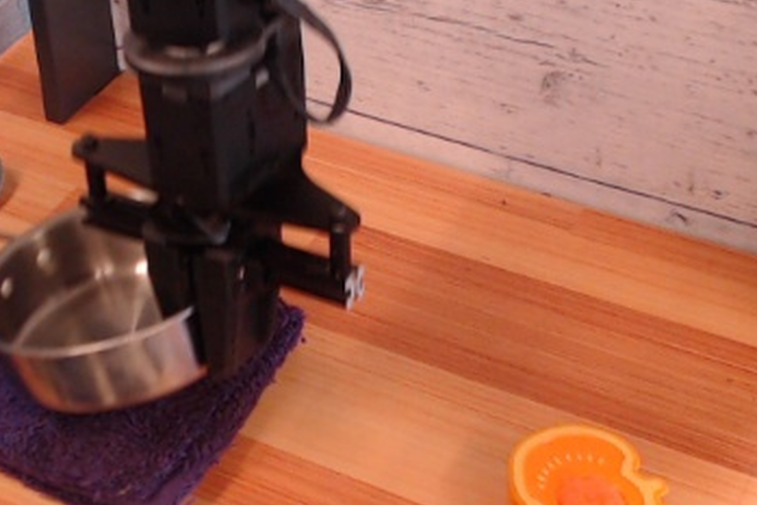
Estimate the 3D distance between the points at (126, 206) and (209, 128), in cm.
6.0
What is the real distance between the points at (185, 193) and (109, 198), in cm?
4.6
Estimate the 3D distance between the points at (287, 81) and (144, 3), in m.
0.054
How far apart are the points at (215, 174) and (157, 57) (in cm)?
3.8
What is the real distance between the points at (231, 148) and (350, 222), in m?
0.040
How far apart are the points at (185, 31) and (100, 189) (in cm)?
8.2
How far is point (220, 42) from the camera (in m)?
0.357
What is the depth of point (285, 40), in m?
0.385
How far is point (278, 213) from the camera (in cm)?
37.9
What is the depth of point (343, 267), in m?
0.386
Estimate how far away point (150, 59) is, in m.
0.358
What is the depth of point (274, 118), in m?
0.392
